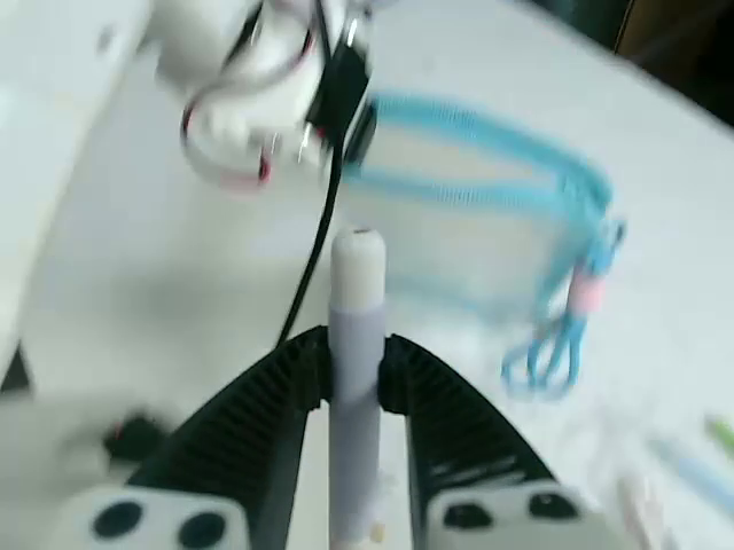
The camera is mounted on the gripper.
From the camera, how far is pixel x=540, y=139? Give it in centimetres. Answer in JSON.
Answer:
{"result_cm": 47.4}
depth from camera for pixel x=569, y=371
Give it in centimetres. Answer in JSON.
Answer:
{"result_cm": 35.9}
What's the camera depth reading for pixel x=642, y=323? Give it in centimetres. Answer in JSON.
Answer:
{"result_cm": 37.5}
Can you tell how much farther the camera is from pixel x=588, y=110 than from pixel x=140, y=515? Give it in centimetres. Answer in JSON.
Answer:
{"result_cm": 41.6}
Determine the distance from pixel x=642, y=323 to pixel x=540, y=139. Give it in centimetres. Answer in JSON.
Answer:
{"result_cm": 19.3}
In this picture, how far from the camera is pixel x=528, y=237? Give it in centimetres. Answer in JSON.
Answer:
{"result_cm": 41.8}
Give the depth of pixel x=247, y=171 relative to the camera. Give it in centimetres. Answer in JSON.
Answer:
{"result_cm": 47.6}
